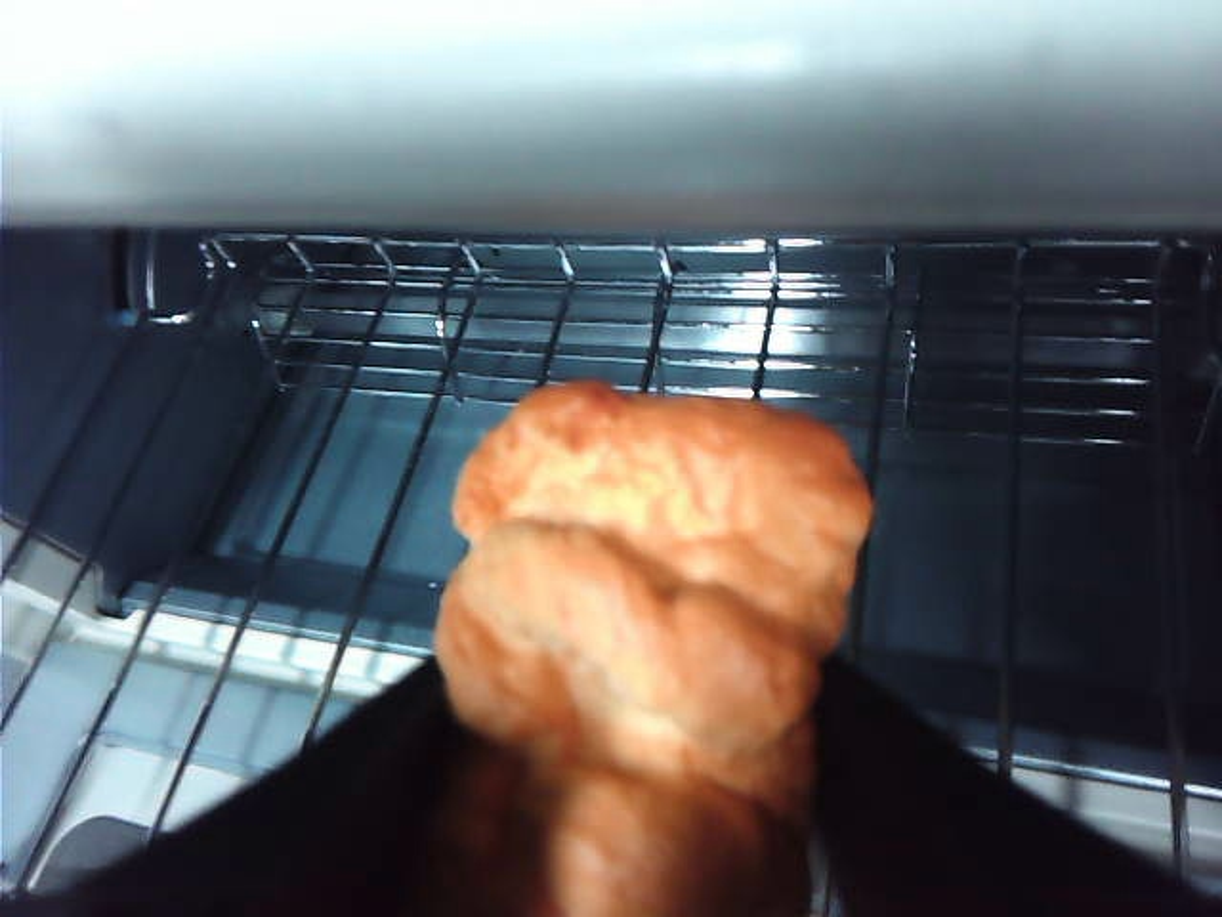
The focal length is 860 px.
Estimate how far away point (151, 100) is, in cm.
8.0
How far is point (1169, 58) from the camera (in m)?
0.067
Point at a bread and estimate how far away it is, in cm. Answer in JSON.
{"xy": [642, 602], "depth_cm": 9.1}
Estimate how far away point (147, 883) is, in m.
0.068
